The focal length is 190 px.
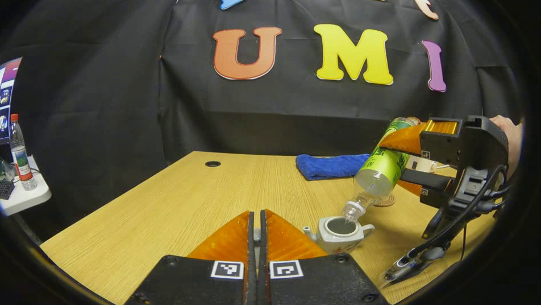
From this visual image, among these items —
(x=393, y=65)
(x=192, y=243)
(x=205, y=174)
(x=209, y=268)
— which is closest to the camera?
(x=209, y=268)

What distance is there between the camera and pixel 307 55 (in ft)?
2.019

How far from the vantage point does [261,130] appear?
0.698 metres

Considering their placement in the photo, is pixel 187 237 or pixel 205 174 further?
pixel 205 174

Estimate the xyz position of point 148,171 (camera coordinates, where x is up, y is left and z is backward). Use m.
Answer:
(-0.109, 0.539, -0.675)

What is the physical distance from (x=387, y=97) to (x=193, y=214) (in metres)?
0.799

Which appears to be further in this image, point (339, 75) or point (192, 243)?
point (339, 75)

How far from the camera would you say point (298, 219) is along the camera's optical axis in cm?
30.2

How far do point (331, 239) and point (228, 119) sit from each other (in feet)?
2.073

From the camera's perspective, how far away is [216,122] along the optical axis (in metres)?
0.706

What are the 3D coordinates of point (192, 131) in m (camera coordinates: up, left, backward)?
(0.103, 0.345, -0.745)

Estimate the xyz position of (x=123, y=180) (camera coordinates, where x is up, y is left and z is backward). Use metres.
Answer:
(-0.147, 0.601, -0.560)

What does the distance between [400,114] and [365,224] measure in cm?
60.8

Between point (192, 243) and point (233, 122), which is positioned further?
point (233, 122)

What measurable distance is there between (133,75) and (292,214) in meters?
0.813

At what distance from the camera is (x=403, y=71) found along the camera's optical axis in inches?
22.05

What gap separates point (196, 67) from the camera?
666 millimetres

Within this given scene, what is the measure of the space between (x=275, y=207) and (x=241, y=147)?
1.420 ft

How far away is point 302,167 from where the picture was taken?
1.752ft

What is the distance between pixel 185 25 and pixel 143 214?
0.936 m

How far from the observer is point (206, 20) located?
61.6cm

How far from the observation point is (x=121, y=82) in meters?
0.489

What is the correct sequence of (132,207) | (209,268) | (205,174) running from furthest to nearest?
(205,174), (132,207), (209,268)
